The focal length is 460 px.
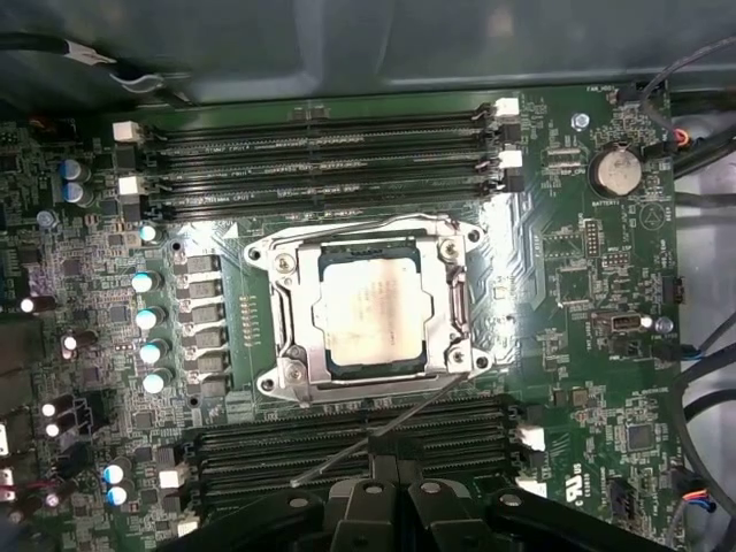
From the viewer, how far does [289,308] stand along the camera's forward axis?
19.2 cm

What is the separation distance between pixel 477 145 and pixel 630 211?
79 millimetres

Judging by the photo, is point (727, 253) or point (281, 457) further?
point (727, 253)

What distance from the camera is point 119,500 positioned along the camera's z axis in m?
0.187

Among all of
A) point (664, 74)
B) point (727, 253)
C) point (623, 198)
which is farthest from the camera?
point (727, 253)

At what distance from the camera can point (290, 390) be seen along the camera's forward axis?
19.6cm

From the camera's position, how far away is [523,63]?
7.07 inches

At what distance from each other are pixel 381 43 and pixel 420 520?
0.143 meters

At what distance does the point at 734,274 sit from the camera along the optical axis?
22.8 centimetres

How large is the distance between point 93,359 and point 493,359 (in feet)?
0.569

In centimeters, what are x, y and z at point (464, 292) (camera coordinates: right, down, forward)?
(4.2, 0.4, 19.7)

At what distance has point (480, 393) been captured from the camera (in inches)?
8.11

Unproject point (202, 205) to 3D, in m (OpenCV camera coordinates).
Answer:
(-0.068, -0.032, 0.190)

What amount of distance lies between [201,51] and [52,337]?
5.19 inches

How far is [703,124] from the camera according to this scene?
0.731 ft

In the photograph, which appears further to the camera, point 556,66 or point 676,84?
point 676,84

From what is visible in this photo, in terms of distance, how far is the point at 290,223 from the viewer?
194 mm

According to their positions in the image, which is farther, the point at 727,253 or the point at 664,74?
the point at 727,253

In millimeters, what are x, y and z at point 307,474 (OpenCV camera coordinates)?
(-25, 83, 196)

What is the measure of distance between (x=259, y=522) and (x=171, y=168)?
145 mm

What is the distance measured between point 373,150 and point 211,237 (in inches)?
3.06

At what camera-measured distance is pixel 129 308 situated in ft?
0.627

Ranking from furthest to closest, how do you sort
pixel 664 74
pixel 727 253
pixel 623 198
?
pixel 727 253
pixel 623 198
pixel 664 74
